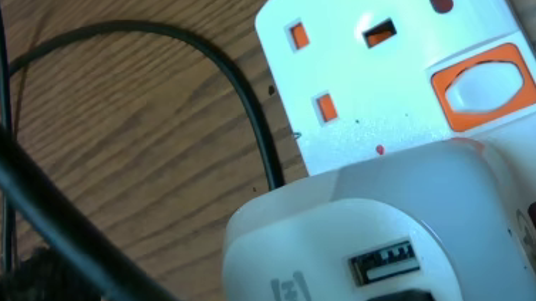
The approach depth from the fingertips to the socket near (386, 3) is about 45 millimetres.
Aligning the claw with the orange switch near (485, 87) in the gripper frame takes 37 millimetres right and 29 millimetres up.
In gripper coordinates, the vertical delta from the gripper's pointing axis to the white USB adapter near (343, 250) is 10 millimetres up.
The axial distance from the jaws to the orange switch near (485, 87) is 27 millimetres.
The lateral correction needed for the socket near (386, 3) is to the right.
